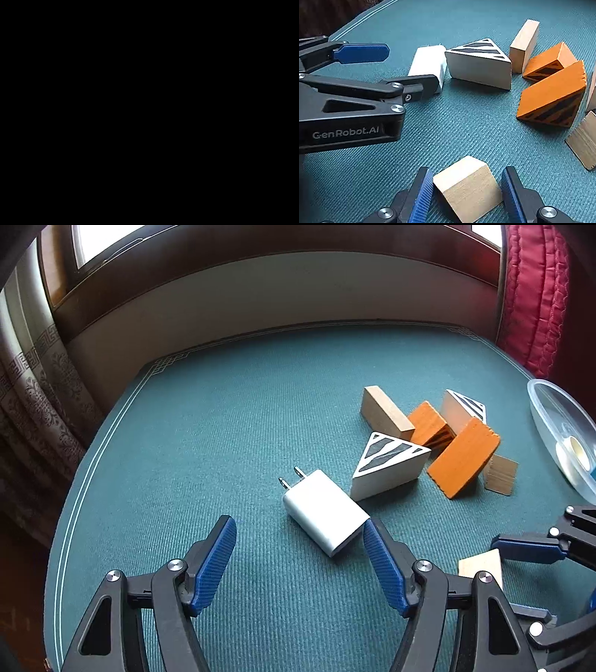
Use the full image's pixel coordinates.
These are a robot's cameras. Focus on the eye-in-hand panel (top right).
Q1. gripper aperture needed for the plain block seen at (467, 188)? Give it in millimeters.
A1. 30

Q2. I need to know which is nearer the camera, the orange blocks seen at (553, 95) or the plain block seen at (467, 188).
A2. plain block

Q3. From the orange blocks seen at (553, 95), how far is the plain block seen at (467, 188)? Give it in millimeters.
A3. 81

